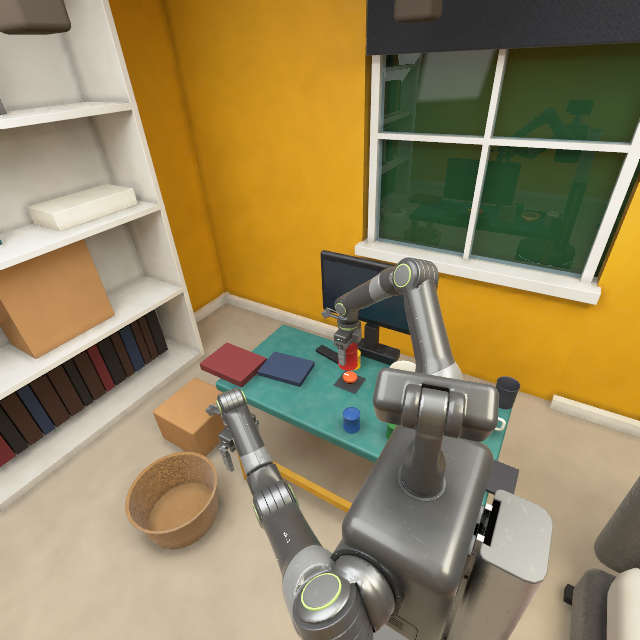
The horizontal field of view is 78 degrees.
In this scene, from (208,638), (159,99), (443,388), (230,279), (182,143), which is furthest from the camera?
(230,279)

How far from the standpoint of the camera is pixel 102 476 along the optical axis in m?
2.269

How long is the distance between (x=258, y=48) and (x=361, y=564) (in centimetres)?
278.5

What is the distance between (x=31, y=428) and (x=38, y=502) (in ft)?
1.488

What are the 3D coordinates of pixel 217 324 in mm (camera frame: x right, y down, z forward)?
(-923, 41, 3516)

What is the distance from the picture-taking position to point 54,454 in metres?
2.352

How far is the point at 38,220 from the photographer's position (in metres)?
2.182

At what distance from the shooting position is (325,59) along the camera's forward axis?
2243 millimetres

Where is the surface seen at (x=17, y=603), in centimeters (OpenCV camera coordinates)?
(-135.5, 127.0, 174.8)

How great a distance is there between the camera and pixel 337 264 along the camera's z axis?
1.717 meters

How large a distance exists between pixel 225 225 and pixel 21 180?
58.28 inches

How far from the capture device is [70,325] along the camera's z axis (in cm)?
228.2

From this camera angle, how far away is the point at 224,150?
2.966 metres

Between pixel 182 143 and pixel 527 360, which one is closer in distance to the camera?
pixel 527 360

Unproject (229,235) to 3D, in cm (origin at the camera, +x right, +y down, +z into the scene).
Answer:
(-79.1, -73.9, 341.3)

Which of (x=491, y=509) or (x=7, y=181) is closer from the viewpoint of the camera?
(x=491, y=509)

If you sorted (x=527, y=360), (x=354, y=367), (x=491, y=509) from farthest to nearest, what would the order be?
(x=527, y=360) → (x=354, y=367) → (x=491, y=509)

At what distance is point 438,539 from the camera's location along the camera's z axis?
0.591 m

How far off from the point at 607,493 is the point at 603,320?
917 mm

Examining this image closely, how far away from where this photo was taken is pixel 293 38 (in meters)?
2.278

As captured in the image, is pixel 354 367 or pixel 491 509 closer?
pixel 491 509

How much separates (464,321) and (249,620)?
203.8 centimetres

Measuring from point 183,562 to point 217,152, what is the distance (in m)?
2.709
